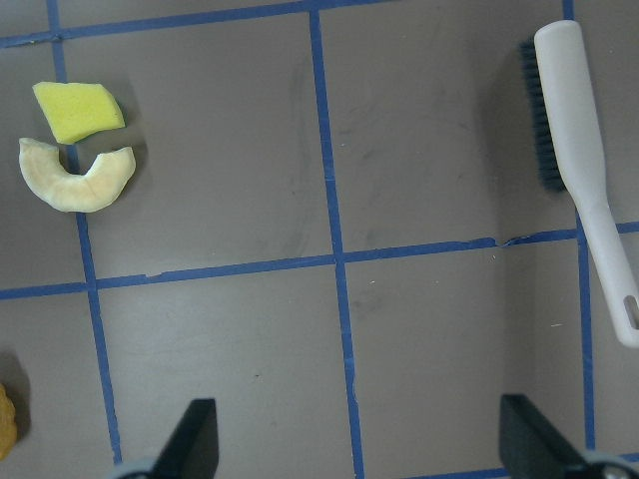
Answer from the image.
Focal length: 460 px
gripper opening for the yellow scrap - 6 cm
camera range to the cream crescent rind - 42 cm
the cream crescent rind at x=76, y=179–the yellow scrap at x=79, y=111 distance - 6 cm
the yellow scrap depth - 42 cm
